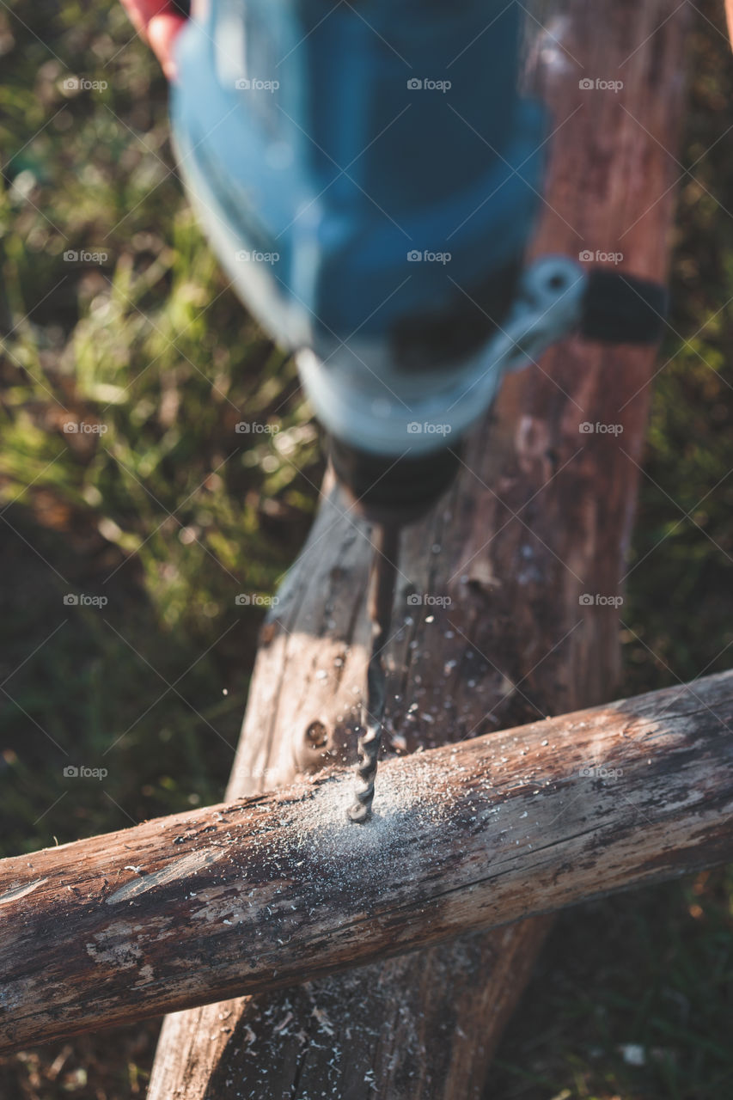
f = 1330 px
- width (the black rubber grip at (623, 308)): 1.1 inches.
